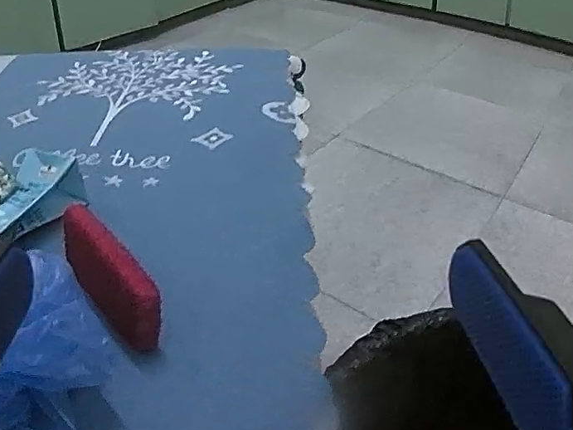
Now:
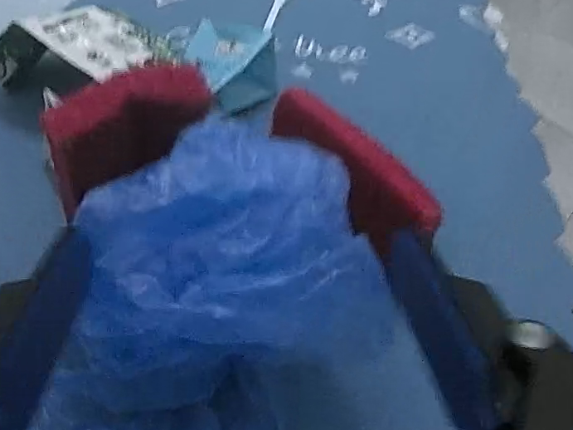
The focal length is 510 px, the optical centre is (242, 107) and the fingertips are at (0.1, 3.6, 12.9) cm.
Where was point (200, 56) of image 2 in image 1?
[25, 179]
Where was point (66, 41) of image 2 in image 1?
out of view
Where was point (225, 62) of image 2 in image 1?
[43, 183]
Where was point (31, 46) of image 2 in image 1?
out of view
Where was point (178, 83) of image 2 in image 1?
out of view
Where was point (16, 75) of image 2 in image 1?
out of view
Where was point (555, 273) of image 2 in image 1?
[300, 330]
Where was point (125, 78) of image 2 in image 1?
out of view
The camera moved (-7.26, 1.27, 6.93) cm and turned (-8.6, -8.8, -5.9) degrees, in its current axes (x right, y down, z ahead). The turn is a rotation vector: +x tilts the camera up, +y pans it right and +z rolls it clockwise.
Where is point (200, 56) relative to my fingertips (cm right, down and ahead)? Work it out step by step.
In image 1: (25, 179)
Lens distortion: too large to triangulate
Estimated depth ≈ 26.6 cm
Right of the camera = (x - centre x) * depth / focal length = (200 - 242) * 26.6 / 510 = -2.2 cm
Down from the camera = (y - centre y) * depth / focal length = (56 - 107) * 26.6 / 510 = -2.7 cm
Offset = (right, down, depth) - fingertips = (-2.2, -2.7, 26.6) - (0.1, 3.6, 12.9) = (-2.3, -6.3, 13.7) cm
If I closed now, would that point be between the fingertips? no
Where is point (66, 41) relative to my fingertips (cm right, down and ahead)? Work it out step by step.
In image 1: out of view, so can't triangulate
Estimated depth ≈ 24.6 cm
Right of the camera ≈ -8.9 cm
Down from the camera ≈ -3.4 cm
Offset = (right, down, depth) - fingertips = (-8.9, -3.4, 24.6) - (0.1, 3.6, 12.9) = (-9.0, -7.0, 11.7) cm
If I closed now, would that point be between the fingertips? no
